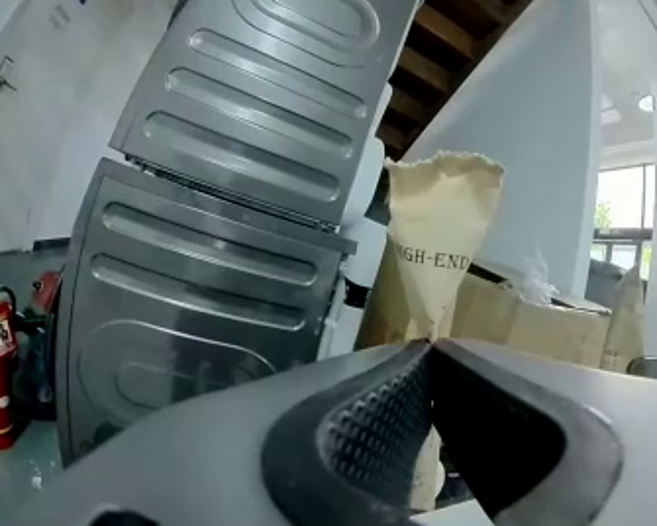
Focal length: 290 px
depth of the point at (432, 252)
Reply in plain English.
108 mm or so.
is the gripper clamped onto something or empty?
clamped onto something
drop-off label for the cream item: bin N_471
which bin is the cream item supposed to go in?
it's supposed to go in bin N_471.
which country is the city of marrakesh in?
morocco
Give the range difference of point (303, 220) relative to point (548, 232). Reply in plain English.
About -303 mm.
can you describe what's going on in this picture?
a gripper is holding a cream-coloured cloth or bag with dark lettering on it, in a room with pale walls. behind it are big grey metallic panels with pressed grooves, a cardboard box and the underside of some wooden stairs. there's a bright window over on the right and some red equipment on the floor at the left.
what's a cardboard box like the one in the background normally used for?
storing or shipping things
